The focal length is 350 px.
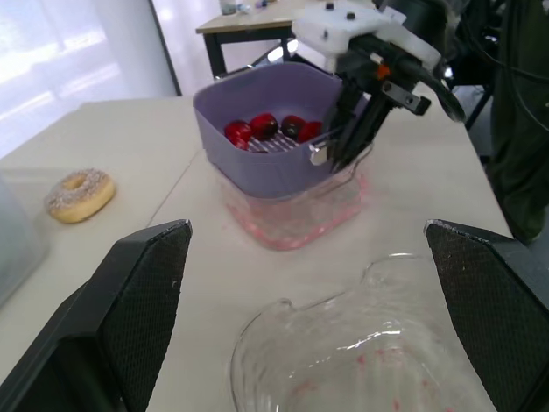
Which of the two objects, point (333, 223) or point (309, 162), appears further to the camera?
point (333, 223)

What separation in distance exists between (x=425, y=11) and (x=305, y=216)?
0.186 m

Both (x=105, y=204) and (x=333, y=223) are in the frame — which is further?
(x=105, y=204)

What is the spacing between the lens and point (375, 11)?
0.210 m

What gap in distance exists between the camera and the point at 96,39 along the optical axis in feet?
3.168

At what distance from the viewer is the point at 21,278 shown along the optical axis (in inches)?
14.25

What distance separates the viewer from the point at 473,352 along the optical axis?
0.078m

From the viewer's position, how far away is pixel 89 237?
0.408 m

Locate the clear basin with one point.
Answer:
(294, 218)

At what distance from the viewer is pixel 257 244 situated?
1.166 feet

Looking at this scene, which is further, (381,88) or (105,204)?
(105,204)

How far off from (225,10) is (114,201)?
1144 mm

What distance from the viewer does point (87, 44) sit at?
0.938 meters

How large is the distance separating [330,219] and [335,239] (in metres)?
0.021

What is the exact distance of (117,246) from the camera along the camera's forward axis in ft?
0.245

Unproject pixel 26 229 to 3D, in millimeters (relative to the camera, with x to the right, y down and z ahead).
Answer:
(-267, 25, 369)

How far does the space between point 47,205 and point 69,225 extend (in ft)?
0.115

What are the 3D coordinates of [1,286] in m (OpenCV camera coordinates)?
(-0.272, 0.080, 0.341)
